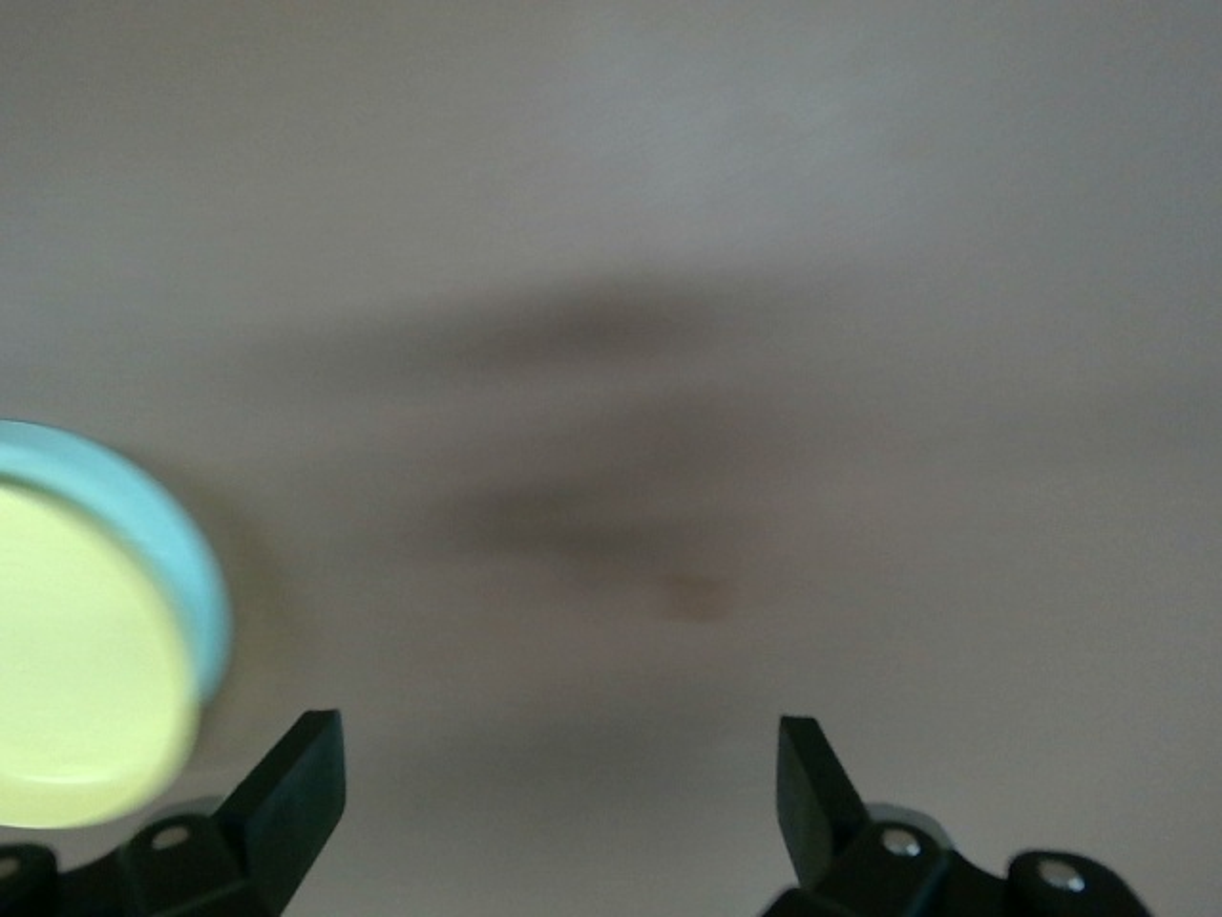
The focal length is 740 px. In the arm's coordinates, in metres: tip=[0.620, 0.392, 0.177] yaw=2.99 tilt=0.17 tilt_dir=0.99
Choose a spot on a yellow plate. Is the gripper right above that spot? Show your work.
Yellow plate: at (79, 660)
Spot straight below the gripper: (614, 488)
Error right in the picture ≈ -0.254 m
Error up in the picture ≈ -0.077 m
Picture right, in the arm's axes = (cos(yaw), sin(yaw)) = (cos(2.99), sin(2.99)) = (-0.989, 0.151)
Picture up, in the arm's axes = (-sin(yaw), cos(yaw)) = (-0.151, -0.989)
Move = error right × picture right + error up × picture up = -0.254 × (-0.989, 0.151) + (-0.077) × (-0.151, -0.989) = (0.263, 0.038) m
Target = tip + move = (0.620, 0.392) + (0.263, 0.038) = (0.883, 0.430) m
Distance to move = √(0.263² + 0.038²) = 0.266 m
Lined up (within 0.02 m)? 0.266 ≥ 0.02, so no
